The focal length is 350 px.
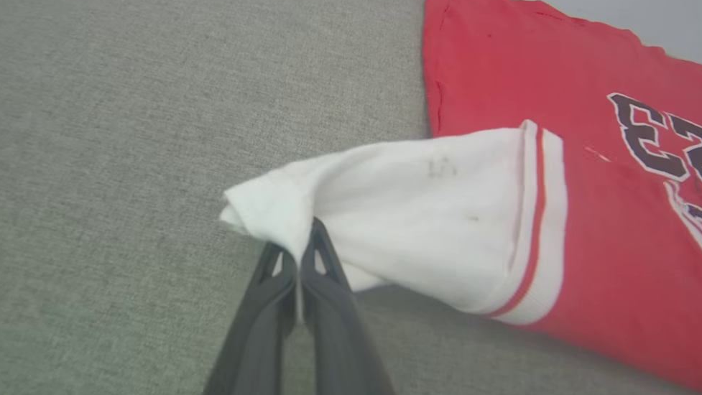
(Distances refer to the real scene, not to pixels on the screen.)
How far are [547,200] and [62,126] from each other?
21.1 cm

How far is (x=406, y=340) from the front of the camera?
5.48 inches

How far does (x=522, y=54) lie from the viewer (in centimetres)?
28.1

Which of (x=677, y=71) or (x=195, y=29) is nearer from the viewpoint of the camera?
(x=195, y=29)

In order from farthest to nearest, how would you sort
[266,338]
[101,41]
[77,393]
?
[101,41] → [77,393] → [266,338]

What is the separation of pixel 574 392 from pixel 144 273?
0.178 metres

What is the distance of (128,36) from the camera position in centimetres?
19.1

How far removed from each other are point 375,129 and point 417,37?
112mm

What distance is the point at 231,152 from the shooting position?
0.532 feet

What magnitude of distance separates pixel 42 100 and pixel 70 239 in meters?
0.081

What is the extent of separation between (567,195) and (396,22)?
0.188 meters

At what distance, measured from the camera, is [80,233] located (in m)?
0.127

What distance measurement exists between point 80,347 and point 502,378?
0.514ft

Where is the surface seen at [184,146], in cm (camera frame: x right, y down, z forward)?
(-7.8, -2.4, 15.8)

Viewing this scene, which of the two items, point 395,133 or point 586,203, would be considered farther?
point 395,133

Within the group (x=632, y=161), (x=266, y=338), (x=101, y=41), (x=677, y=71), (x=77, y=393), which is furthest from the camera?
(x=677, y=71)

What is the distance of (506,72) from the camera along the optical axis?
0.846ft

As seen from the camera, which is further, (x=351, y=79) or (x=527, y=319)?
(x=351, y=79)

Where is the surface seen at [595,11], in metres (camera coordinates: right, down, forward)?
(0.392, -0.299, 0.589)

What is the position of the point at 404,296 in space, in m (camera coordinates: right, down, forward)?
(0.022, 0.041, 0.148)

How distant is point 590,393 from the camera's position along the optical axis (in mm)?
147

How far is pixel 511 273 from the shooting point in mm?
125

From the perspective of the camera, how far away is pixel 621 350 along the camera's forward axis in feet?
0.465
